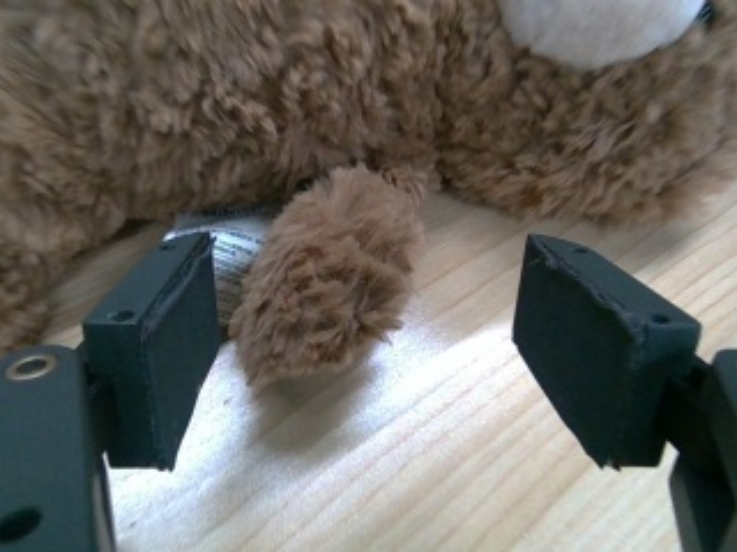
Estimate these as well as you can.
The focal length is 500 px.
The estimated distance from the white label near (233, 235) to the furry paw near (332, 277) is 1.8 inches.
The white label near (233, 235) appears at a camera distance of 5.6 inches.
The straight-line distance between the point at (530, 307) and the point at (659, 51) is 3.4 inches.
The photo places the furry paw near (332, 277) at a depth of 4.4 inches.
The distance between the camera and the point at (530, 307) comes out to 4.1 inches.
Seen from the camera, the point at (332, 343) lies at a depth of 4.4 inches.
From the viewpoint of this photo, the point at (643, 447) is 3.1 inches away.
The point at (153, 293) sits 3.0 inches from the camera.
